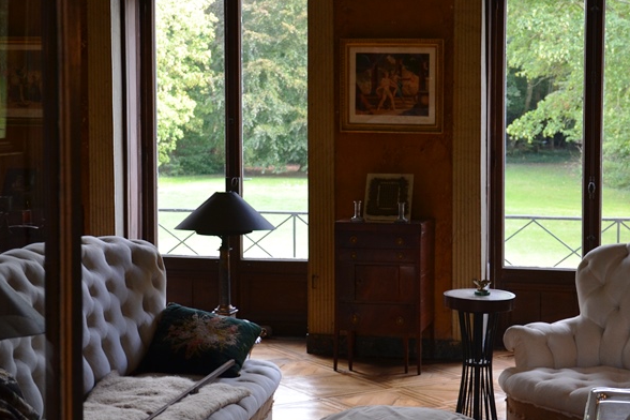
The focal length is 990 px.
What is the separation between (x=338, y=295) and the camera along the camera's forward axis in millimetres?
6809

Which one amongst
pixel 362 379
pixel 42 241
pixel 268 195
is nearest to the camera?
pixel 42 241

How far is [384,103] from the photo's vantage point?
23.2 feet

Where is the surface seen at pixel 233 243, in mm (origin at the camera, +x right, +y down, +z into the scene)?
(-639, 263, 7781)

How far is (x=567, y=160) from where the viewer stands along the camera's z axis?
23.7 feet

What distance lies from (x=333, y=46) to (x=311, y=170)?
92 cm

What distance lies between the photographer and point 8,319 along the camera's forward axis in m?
1.72

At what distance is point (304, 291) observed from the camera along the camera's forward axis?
7.77 meters

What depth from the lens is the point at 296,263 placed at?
7.77 m

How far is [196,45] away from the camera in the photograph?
7.83 m

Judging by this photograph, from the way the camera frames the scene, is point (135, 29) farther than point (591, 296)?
Yes

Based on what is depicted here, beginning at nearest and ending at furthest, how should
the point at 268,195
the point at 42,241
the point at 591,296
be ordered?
the point at 42,241, the point at 591,296, the point at 268,195

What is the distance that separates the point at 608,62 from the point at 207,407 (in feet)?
14.3

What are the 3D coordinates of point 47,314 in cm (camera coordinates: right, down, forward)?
(-44, 17, 167)

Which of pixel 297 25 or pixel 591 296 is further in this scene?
pixel 297 25

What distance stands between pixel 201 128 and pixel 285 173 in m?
0.77

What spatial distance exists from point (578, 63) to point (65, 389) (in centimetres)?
607

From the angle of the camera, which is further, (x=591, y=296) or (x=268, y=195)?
(x=268, y=195)

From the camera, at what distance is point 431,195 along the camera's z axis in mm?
7068

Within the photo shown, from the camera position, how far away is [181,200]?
796cm

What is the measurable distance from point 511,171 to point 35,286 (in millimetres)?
5994

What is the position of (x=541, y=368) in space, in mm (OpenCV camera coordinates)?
(1124, 784, 4893)

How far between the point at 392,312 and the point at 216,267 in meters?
1.77
